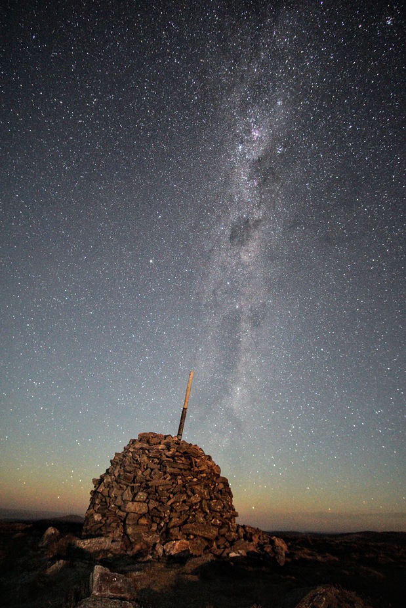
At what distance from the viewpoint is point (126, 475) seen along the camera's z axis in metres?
16.0

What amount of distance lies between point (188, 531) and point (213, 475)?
11.2 ft

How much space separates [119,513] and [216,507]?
4.38 metres

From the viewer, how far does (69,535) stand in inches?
553

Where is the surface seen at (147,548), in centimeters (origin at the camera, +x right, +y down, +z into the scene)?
(-222, 987, 1339)

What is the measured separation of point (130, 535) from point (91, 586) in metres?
5.75

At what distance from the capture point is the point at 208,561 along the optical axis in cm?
1238

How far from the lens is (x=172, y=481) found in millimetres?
15680

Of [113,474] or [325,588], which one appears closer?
[325,588]

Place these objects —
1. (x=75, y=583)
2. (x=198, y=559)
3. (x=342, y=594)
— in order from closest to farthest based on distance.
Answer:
1. (x=342, y=594)
2. (x=75, y=583)
3. (x=198, y=559)

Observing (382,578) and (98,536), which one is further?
(98,536)

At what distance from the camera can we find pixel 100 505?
615 inches

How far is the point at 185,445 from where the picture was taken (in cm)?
1778

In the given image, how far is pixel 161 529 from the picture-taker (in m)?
14.2

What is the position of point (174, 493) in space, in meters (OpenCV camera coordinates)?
(-1.30, 8.71, 15.30)

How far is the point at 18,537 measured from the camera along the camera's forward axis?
48.6 feet

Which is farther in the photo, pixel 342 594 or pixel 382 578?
pixel 382 578

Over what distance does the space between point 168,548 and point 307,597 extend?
23.1ft

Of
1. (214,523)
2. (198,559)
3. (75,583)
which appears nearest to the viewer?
(75,583)

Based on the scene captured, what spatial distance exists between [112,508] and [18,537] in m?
4.26

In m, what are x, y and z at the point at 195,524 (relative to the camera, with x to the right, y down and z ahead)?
(-0.34, 9.53, 14.35)

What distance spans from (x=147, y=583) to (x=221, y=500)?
6.51 metres

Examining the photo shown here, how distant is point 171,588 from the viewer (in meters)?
10.1
